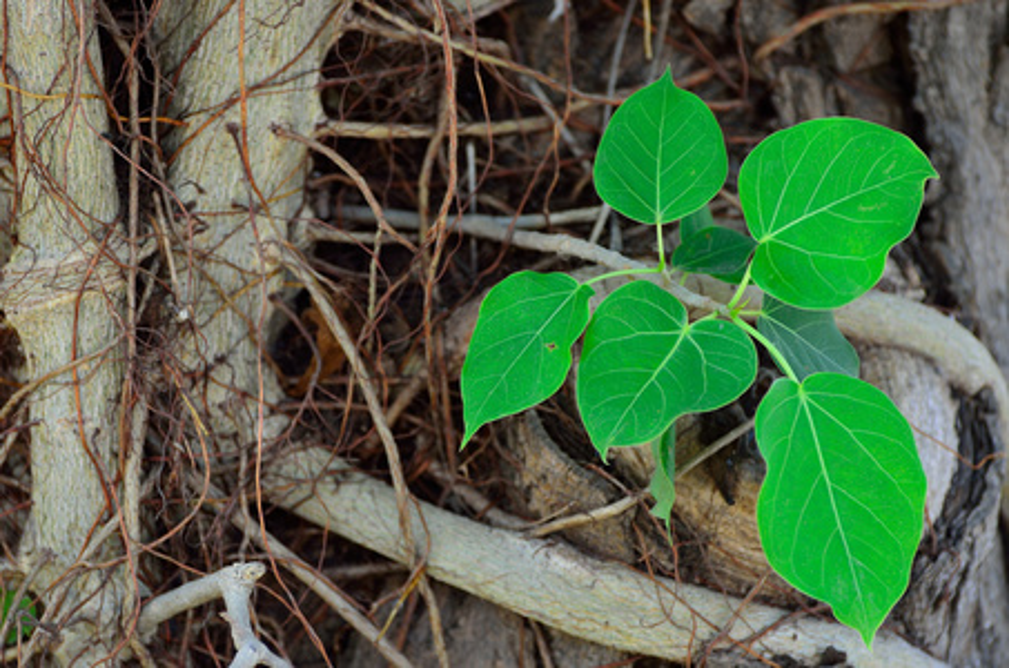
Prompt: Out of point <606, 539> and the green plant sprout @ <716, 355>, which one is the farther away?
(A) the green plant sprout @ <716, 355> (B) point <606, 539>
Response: B

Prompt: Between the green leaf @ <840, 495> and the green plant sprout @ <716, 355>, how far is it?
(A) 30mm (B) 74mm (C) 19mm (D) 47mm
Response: B

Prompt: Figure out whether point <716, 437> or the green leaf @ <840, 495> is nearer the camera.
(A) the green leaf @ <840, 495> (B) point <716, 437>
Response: A

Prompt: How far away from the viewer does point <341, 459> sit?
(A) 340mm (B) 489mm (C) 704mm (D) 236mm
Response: C

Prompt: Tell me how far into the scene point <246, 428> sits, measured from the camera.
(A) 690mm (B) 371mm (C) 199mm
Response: A

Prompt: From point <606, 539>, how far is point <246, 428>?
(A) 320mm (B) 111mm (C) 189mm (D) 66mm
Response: C

